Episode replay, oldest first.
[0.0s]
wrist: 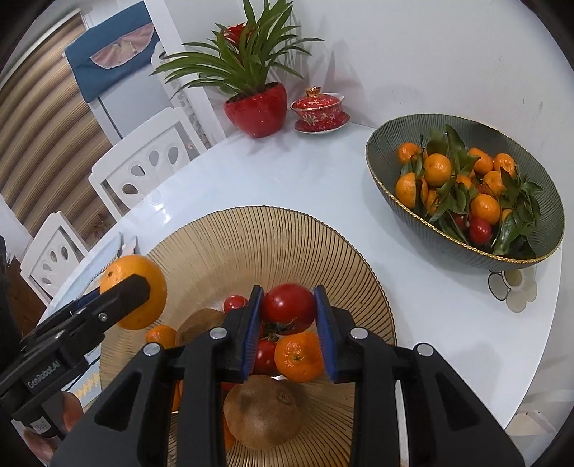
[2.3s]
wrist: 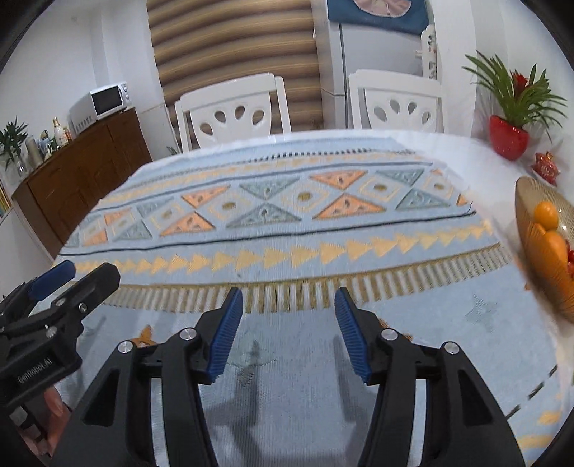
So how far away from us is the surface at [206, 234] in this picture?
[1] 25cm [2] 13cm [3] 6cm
1
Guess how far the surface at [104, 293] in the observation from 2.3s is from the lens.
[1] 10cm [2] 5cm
1
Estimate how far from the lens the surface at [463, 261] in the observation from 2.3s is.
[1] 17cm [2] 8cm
1
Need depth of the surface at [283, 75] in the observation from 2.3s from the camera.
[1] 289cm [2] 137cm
2
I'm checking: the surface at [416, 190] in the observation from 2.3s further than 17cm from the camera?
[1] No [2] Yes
2
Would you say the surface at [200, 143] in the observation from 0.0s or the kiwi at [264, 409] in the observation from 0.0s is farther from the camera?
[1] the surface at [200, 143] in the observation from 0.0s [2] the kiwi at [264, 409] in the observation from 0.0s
1
